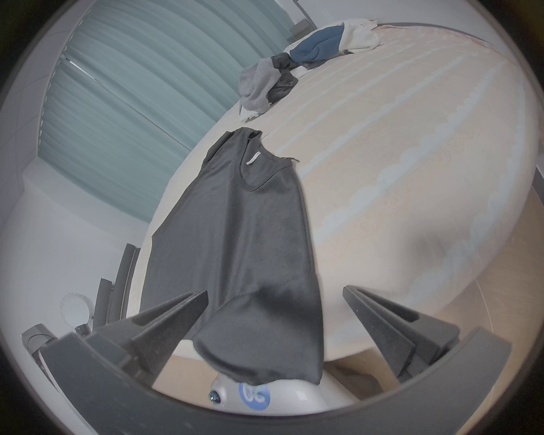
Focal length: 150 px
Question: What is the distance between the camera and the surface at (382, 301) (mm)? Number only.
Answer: 58

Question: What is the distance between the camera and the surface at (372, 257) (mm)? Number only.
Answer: 85

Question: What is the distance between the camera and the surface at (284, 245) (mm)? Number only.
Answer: 133

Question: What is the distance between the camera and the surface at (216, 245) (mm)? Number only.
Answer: 201

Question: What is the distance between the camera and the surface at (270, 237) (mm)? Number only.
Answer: 148

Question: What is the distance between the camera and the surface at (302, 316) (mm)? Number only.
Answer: 94

